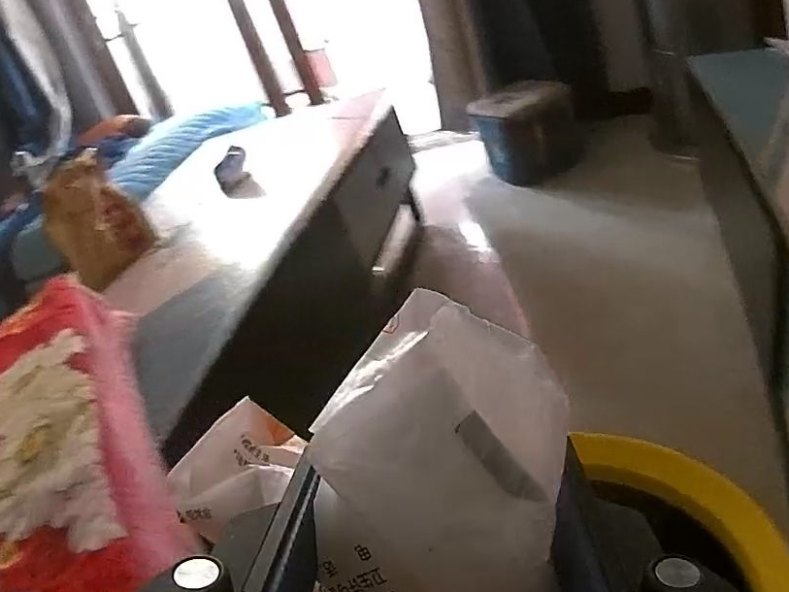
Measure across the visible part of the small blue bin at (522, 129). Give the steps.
Real size ≈ 29.7 cm
Edges: (485, 151), (574, 113)
Size in the image = √((574 - 485)² + (151 - 113)²) = 97 px
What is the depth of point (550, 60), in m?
1.79
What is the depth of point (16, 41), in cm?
203.1
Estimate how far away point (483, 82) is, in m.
1.89
